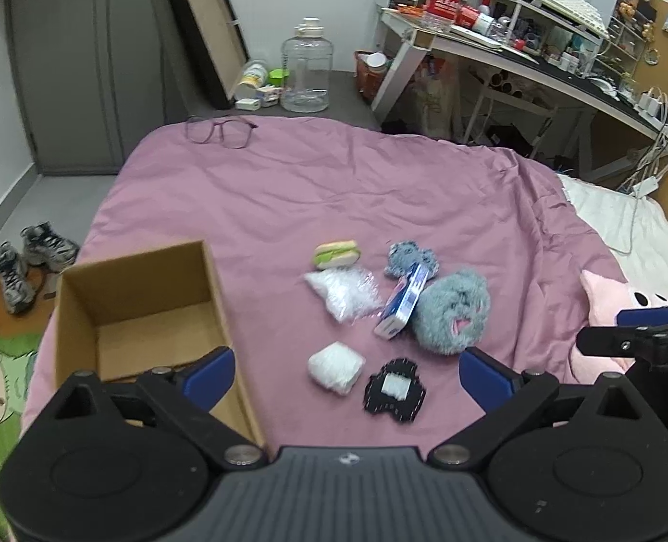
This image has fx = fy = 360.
### Can you tell me whether the open cardboard box at x=135, y=300 or the desk at x=560, y=80 is closer to the camera?
The open cardboard box

### Of pixel x=521, y=191 and the fluffy grey plush at x=450, y=312, which is a longer way from the camera?
Pixel x=521, y=191

### From where this photo was taken, how far away is the blue-white packet at x=402, y=303? A rough figure will do.
35 centimeters

### Depth ordering question: the toy burger at x=337, y=253 in front of the white soft block at x=334, y=367 relative to the camera? Answer yes or no.
No

### Which sits closer to the camera, pixel x=53, y=131 or pixel x=222, y=134, in this frame?
Pixel x=222, y=134

### What's the distance to pixel x=228, y=0 from the camera position? A rough figure will do.
83 centimeters

### What's the camera's distance to pixel x=225, y=4? A rough figure will do.
82 centimeters

